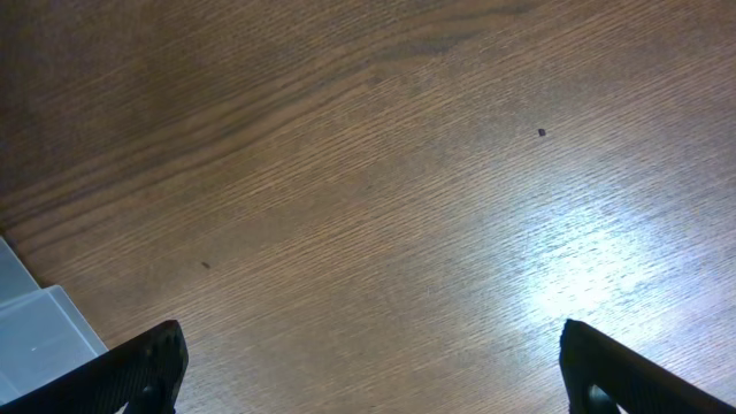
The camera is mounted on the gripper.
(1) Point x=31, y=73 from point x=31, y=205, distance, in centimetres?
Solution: 7.7
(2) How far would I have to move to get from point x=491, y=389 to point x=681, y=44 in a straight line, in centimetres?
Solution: 24.9
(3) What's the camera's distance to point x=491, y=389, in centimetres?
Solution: 25.7
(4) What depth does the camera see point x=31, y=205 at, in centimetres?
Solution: 22.1
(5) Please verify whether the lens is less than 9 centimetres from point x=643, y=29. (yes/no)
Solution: no
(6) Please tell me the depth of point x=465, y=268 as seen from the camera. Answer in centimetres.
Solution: 24.1
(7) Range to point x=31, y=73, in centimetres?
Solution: 20.9
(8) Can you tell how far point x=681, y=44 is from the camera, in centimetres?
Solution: 22.2
